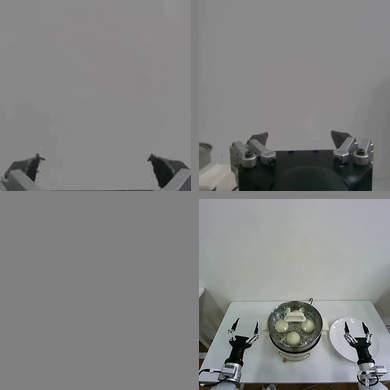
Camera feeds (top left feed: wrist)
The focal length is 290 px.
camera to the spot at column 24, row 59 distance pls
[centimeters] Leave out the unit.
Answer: 53.2
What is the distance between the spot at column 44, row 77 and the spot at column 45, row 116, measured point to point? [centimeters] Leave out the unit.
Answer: 7.3
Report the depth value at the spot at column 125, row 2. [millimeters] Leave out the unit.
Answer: 557
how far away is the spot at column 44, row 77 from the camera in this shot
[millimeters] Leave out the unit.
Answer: 538
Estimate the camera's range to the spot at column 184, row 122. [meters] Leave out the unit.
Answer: 0.576
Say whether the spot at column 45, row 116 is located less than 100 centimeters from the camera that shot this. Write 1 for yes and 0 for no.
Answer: 1
